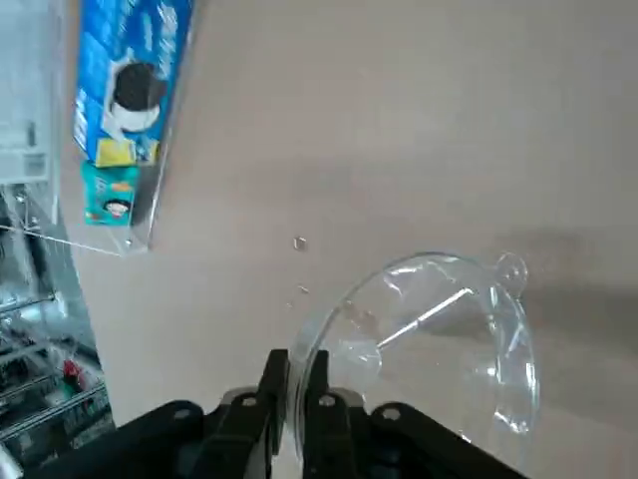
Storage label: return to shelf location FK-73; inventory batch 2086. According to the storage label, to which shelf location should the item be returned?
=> FK-73
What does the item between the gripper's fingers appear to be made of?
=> Clear plastic
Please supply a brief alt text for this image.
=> Robotic gripper holding a clear, rounded object
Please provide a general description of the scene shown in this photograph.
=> A black gripper is holding the rim of a clear, rounded object with a small tab over a plain, light-coloured surface. A transparent container holding blue and teal packaging is at the upper left, and a few small clear spots are visible on the surface. Metal framework and other clutter appear beyond the surface's edge at the lower left.
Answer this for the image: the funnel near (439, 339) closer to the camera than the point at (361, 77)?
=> yes
